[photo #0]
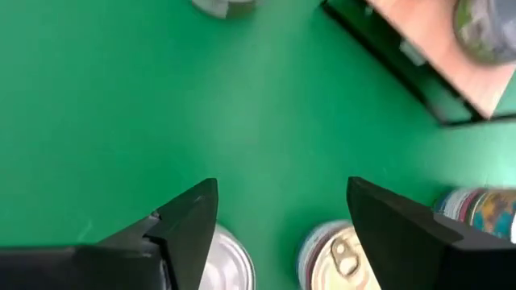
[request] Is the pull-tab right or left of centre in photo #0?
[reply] Right
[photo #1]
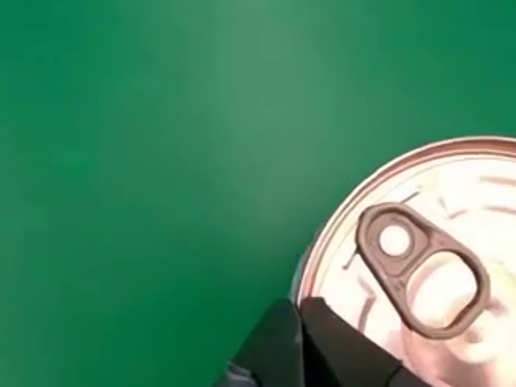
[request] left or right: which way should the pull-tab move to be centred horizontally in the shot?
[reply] Left
